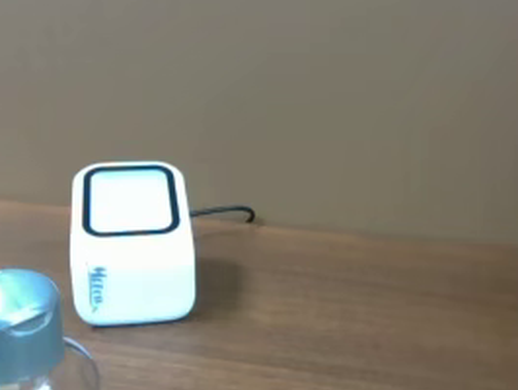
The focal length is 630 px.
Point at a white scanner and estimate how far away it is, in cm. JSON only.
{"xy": [135, 273], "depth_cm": 45.6}
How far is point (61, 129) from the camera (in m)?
0.642
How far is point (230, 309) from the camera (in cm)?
49.8
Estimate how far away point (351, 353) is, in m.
0.448
